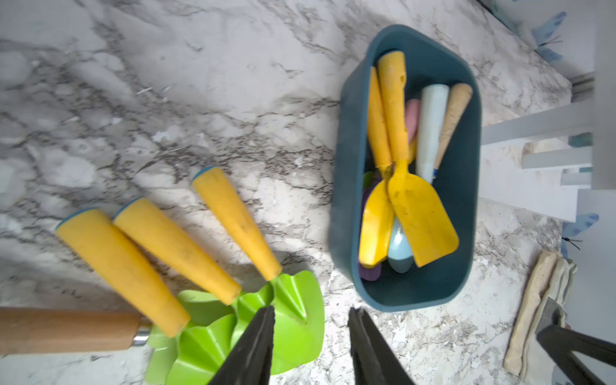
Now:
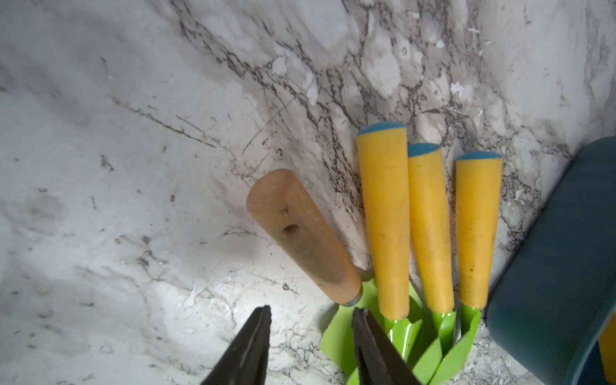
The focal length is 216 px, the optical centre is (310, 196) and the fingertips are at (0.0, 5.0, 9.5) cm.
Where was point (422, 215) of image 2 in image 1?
[153, 251]
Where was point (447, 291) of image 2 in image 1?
[222, 285]
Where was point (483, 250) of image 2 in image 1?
[248, 236]
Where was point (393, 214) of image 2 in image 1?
[108, 274]
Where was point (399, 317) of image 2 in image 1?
[178, 331]
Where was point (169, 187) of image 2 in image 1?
out of view
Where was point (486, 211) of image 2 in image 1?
[223, 211]
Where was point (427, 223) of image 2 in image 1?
[162, 253]
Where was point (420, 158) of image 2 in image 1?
[119, 217]
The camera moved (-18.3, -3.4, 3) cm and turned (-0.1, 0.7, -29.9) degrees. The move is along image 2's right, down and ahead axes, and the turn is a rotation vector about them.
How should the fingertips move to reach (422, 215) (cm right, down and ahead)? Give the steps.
In image 1: (153, 251)
Lens distortion: small
Corrected for the turn = (153, 251) rotated by (0.1, -0.7, 29.9) degrees = (143, 164)
Parallax in x = 143 - 422 = -279 px
Pixels from centre = 143 - 310 = -167 px
Depth = (focal length * move right - pixels from centre * move ahead) / parallax = (216 * (-18.3) - (-167) * 3) / (-279) = (-3952.8 - (-501)) / (-279) = -3451.8 / (-279) = 12.4 cm
Right of the camera = (x - centre x) * depth / focal length = (422 - 310) * 12.4 / 216 = 6.4 cm
Down from the camera = (y - centre y) * depth / focal length = (215 - 196) * 12.4 / 216 = 1.1 cm
Offset = (right, down, depth) - fingertips = (6.4, 1.1, 12.4) - (0.0, 5.0, 9.5) = (6.4, -3.9, 2.9) cm
Is that point where the fingertips would close? no
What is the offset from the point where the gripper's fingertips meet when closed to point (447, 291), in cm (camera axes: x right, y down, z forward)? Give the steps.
In image 1: (222, 285)
Lens distortion: small
Corrected for the turn = (222, 285) rotated by (0.1, -0.7, 29.9) degrees = (186, 228)
Parallax in x = 186 - 447 = -261 px
Pixels from centre = 186 - 310 = -124 px
Depth = (focal length * move right - pixels from centre * move ahead) / parallax = (216 * (-18.3) - (-124) * 3) / (-261) = (-3952.8 - (-372)) / (-261) = -3580.8 / (-261) = 13.7 cm
Right of the camera ≈ 8.7 cm
Down from the camera ≈ 5.6 cm
Offset = (right, down, depth) - fingertips = (8.7, 5.6, 13.7) - (0.0, 5.0, 9.5) = (8.7, 0.6, 4.2) cm
Is that point where the fingertips would close? no
